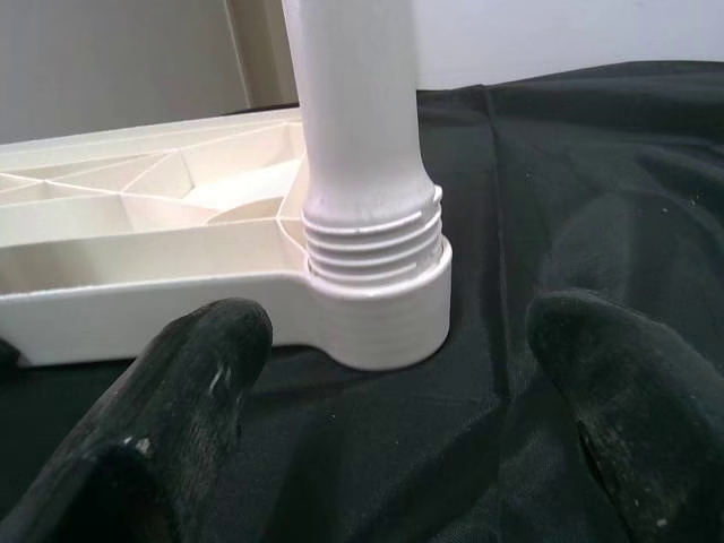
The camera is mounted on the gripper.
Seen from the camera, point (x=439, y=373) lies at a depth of 14.9 cm.
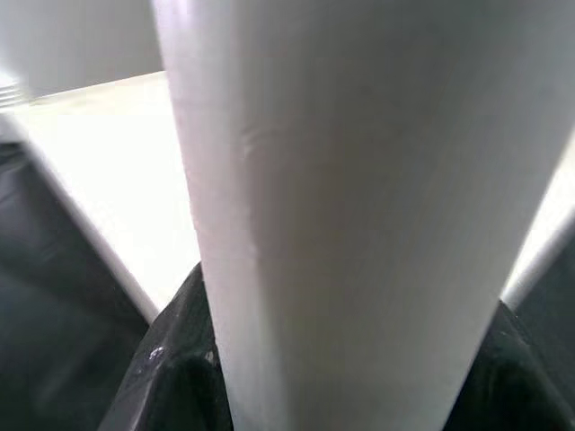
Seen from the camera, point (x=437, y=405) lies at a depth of 5.9 cm.
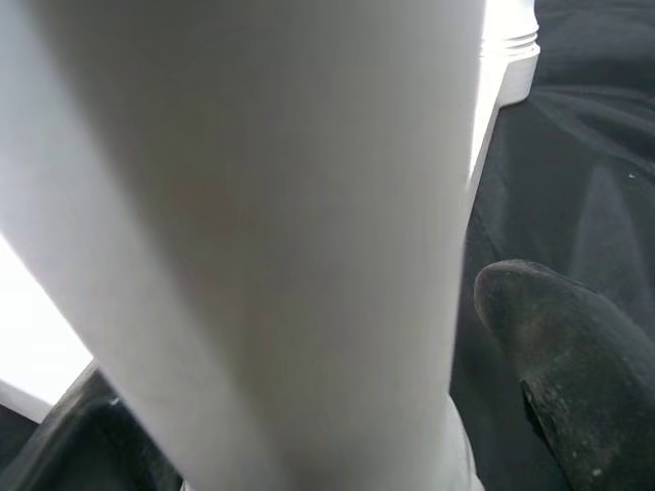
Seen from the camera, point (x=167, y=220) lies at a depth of 5.0 cm.
